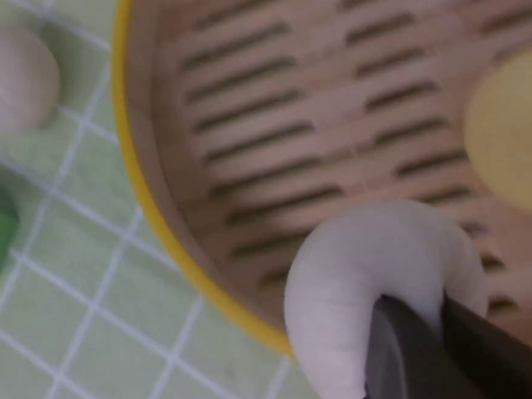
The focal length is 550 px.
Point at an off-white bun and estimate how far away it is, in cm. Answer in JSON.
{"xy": [8, 69], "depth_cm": 26.8}
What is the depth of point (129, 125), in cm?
21.8
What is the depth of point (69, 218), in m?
0.292
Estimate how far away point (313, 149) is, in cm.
23.1
